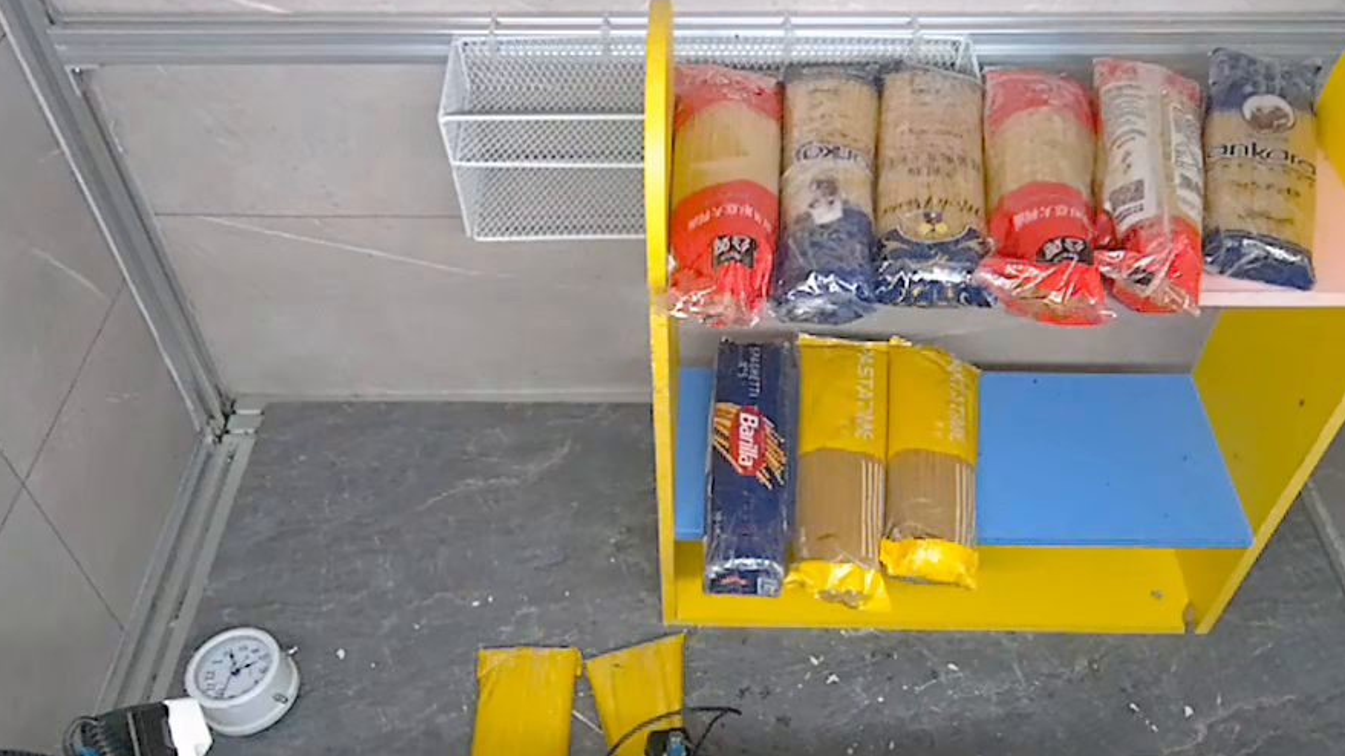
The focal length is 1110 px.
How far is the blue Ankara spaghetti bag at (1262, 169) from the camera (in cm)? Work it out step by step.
Real span ≈ 7.9 cm
Edge pixels: (1204, 169), (1319, 169)
Span in the image = 1319 − 1204 = 115 px
Distance from the camera = focal length × real span ÷ span in the image = 1110 × 7.9 ÷ 115 = 76.3 cm
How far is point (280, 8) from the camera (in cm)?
92.5
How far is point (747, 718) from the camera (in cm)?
97.9
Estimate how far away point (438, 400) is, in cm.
124.9
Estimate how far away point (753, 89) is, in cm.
83.3
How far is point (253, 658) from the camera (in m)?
0.985
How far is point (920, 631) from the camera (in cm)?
104.2
